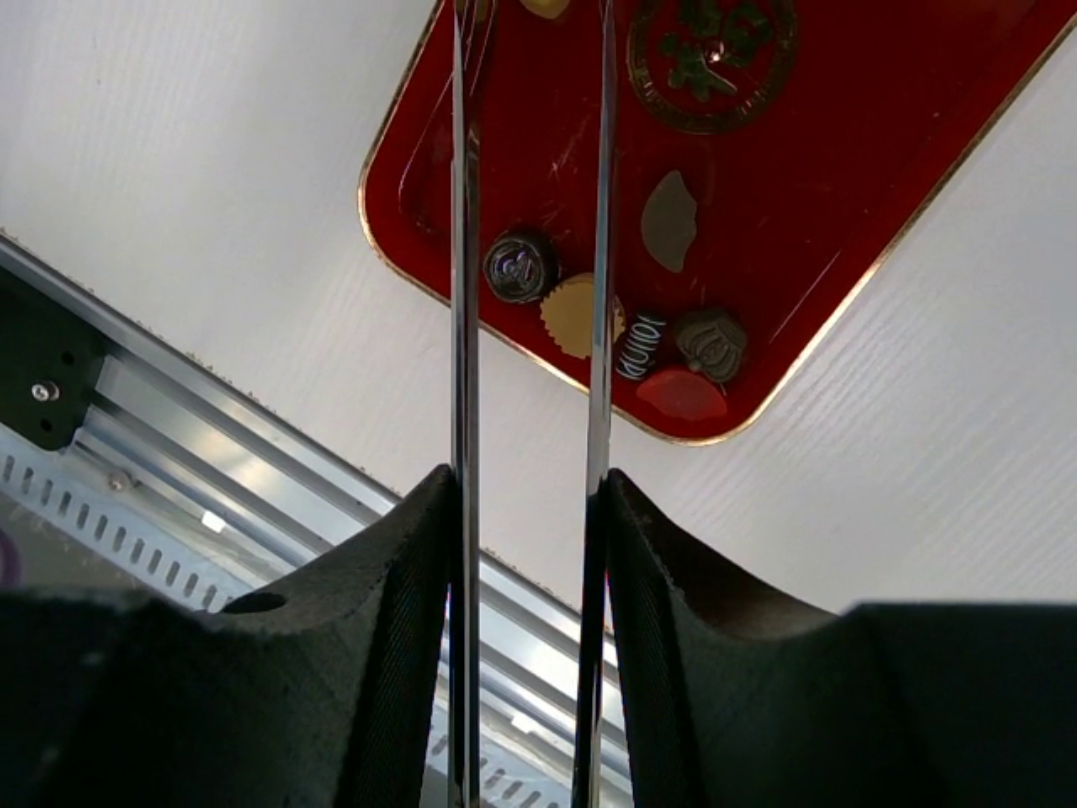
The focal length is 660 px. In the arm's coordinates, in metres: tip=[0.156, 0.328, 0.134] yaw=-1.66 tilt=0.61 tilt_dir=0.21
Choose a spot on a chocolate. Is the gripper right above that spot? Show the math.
Chocolate: pixel (522, 270)
Going straight down, the gripper lands at: (587, 374)
Error right in the image ≈ -0.025 m
Error up in the image ≈ 0.037 m
Image right, in the arm's axes = (cos(yaw), sin(yaw)) = (cos(-1.66), sin(-1.66)) = (-0.089, -0.996)
Image up, in the arm's axes = (-sin(yaw), cos(yaw)) = (0.996, -0.089)
Move = error right * image right + error up * image up = -0.025 * (-0.089, -0.996) + 0.037 * (0.996, -0.089) = (0.039, 0.022) m
Goal = tip + move = (0.156, 0.328) + (0.039, 0.022) = (0.195, 0.350) m
Distance to move = sqrt(0.039^2 + 0.022^2) = 0.045 m
Lined up (within 0.02 m)? 0.045 >= 0.02, so no
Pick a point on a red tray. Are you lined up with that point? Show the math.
Red tray: pixel (862, 101)
Going straight down, the gripper lands at: (587, 374)
Error right in the image ≈ 0.085 m
Error up in the image ≈ 0.094 m
Image right, in the arm's axes = (cos(yaw), sin(yaw)) = (cos(-1.66), sin(-1.66)) = (-0.089, -0.996)
Image up, in the arm's axes = (-sin(yaw), cos(yaw)) = (0.996, -0.089)
Move = error right * image right + error up * image up = 0.085 * (-0.089, -0.996) + 0.094 * (0.996, -0.089) = (0.086, -0.093) m
Goal = tip + move = (0.156, 0.328) + (0.086, -0.093) = (0.242, 0.235) m
Distance to move = sqrt(0.086^2 + (-0.093)^2) = 0.127 m
Lined up (within 0.02 m)? 0.127 >= 0.02, so no
